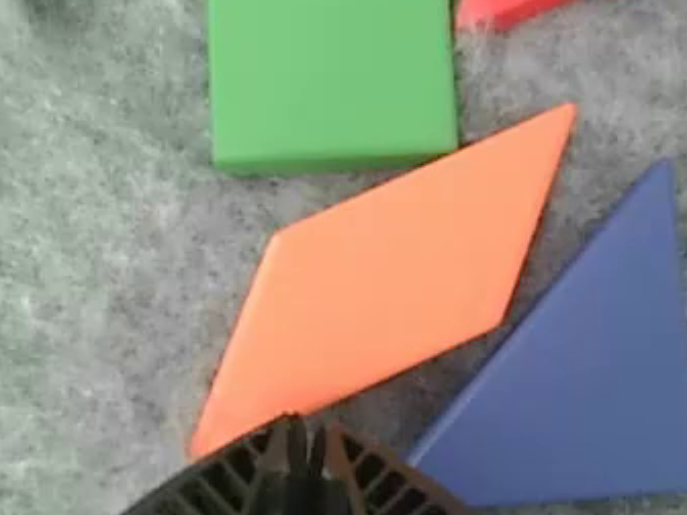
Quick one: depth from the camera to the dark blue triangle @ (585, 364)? 0.13 meters
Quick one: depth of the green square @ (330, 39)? 0.14 meters
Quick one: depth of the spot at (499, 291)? 0.13 meters
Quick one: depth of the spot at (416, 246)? 0.13 meters
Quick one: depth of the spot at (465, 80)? 0.15 meters
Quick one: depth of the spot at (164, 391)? 0.14 meters
